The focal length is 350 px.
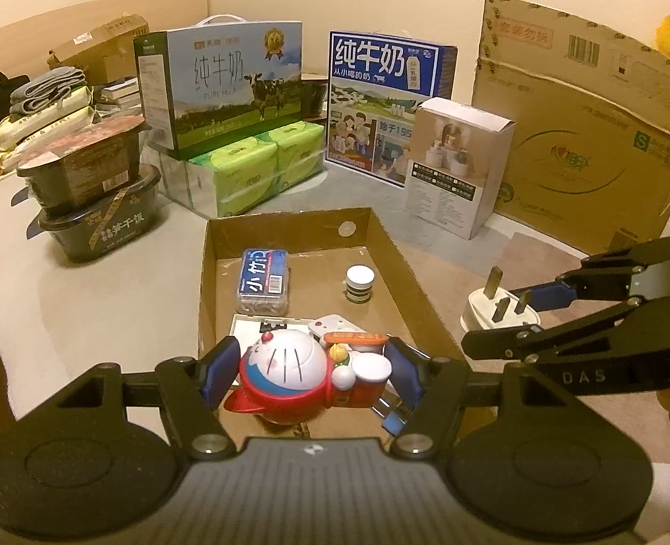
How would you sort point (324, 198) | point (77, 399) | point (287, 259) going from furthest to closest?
1. point (324, 198)
2. point (287, 259)
3. point (77, 399)

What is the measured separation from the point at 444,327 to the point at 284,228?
0.772 feet

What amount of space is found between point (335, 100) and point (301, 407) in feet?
2.053

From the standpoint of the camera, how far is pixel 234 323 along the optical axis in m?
0.357

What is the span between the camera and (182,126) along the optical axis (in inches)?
17.18

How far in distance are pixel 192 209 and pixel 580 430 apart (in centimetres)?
57.1

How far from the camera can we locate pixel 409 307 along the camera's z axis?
1.219 ft

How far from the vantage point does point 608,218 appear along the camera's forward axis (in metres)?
0.465

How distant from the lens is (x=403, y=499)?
0.047 metres

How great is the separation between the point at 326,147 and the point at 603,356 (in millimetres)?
674

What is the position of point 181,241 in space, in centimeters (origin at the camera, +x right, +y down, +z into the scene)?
(-22.3, -4.4, 47.4)

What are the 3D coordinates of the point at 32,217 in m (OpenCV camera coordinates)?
(-0.595, -0.101, 0.491)

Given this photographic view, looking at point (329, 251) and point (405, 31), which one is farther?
point (405, 31)

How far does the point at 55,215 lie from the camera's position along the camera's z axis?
36.3cm

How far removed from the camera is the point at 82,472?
42 millimetres

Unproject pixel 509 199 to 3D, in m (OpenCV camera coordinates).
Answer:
(0.322, -0.130, 0.574)

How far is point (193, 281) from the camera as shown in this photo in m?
0.414

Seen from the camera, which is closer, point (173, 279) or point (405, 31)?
point (173, 279)

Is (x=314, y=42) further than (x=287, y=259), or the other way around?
(x=314, y=42)

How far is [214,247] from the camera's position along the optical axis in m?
0.424

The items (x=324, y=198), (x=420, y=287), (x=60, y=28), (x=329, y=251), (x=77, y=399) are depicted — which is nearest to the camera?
(x=77, y=399)

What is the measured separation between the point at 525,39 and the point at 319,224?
0.457 metres

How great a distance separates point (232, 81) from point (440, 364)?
20.43 inches
